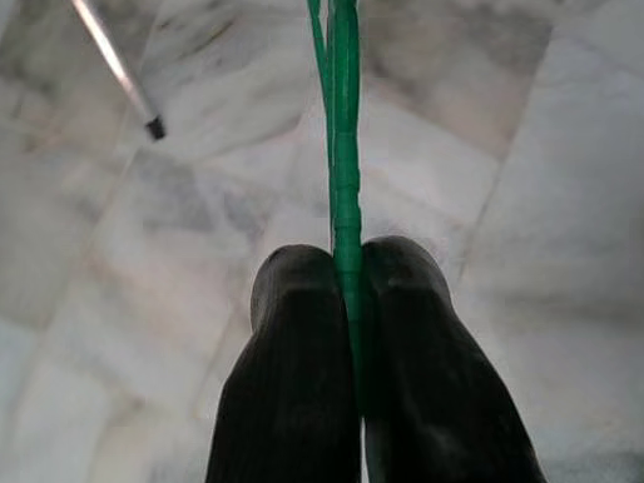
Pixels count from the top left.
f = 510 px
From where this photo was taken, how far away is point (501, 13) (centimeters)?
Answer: I'd say 80.0 cm.
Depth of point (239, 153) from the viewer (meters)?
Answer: About 0.794 m.
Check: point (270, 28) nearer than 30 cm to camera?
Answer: no
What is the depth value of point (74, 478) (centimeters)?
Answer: 72.2 cm, roughly.
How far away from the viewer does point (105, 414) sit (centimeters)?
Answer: Estimated at 73.1 cm.
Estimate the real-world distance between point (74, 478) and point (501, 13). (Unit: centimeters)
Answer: 95.5 cm or so.
